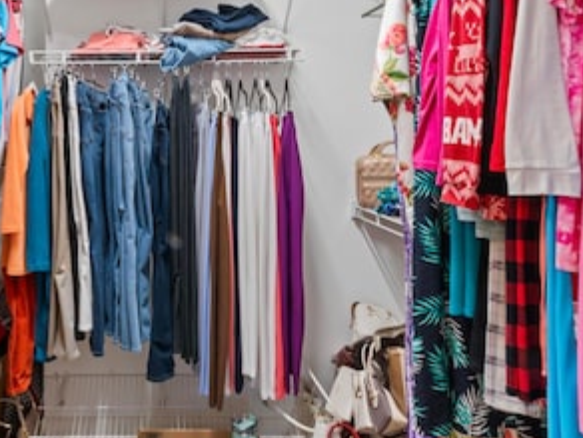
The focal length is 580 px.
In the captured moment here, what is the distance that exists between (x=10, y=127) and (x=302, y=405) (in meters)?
1.58

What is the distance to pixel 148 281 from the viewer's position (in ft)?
6.53

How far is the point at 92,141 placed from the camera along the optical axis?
74.5 inches

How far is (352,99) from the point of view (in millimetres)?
2456

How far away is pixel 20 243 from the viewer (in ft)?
5.89

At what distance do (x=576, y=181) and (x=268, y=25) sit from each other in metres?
1.64

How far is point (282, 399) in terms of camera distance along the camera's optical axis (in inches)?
91.8

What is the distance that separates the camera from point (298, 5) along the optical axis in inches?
93.9

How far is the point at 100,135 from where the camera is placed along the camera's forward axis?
6.27ft

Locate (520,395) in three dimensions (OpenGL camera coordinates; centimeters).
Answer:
(35, -28, -111)

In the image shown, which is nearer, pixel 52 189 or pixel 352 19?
pixel 52 189

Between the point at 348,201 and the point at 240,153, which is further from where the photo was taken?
the point at 348,201

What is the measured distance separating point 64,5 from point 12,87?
48cm

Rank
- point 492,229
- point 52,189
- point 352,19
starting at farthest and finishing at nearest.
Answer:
point 352,19 → point 52,189 → point 492,229

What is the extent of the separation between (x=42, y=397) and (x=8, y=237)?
84 cm

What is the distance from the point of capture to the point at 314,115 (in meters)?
2.42

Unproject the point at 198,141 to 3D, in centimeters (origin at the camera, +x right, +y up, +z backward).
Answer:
(-33, 27, -199)

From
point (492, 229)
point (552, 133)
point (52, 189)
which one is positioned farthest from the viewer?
point (52, 189)

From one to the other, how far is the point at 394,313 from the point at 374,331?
0.97 feet

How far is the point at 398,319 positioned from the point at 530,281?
1.35m

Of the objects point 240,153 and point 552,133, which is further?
point 240,153

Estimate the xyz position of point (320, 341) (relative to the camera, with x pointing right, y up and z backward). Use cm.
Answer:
(9, -49, -254)

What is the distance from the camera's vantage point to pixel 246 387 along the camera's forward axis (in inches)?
96.0
